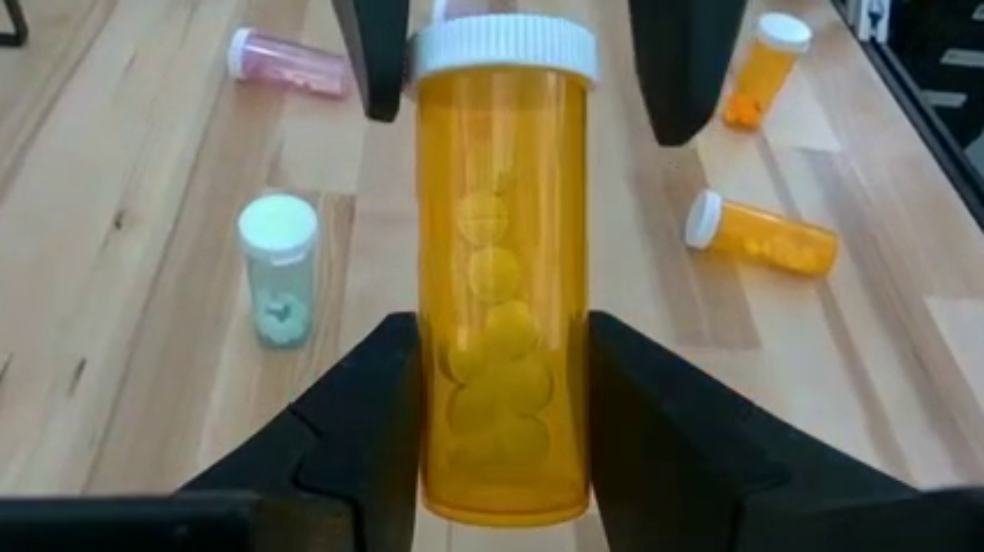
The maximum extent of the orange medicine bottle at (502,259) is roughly 0.061 m.
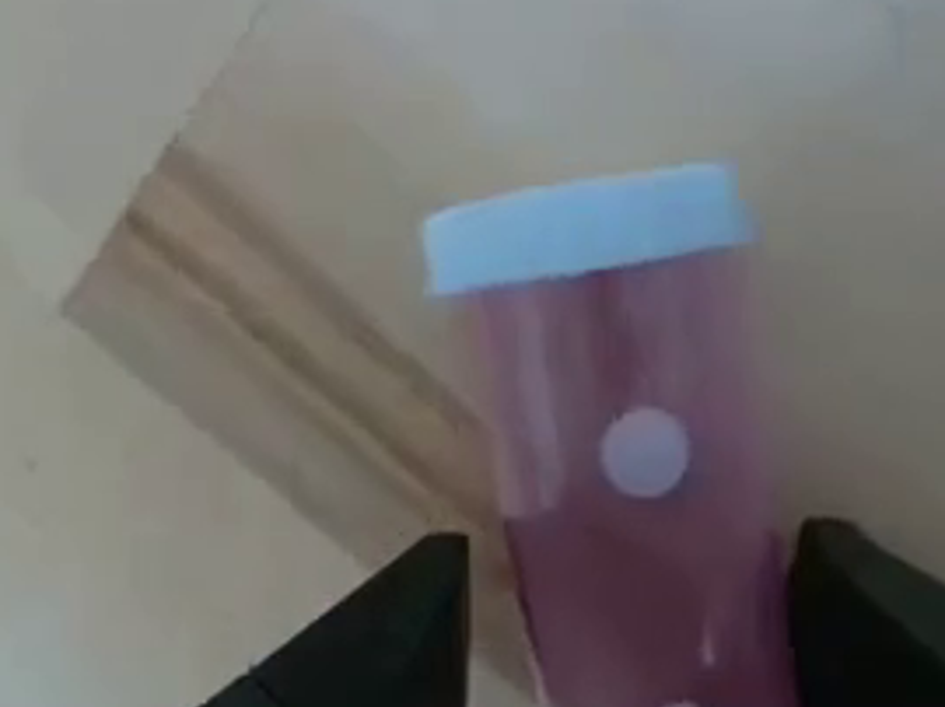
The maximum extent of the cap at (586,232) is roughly 0.026 m.
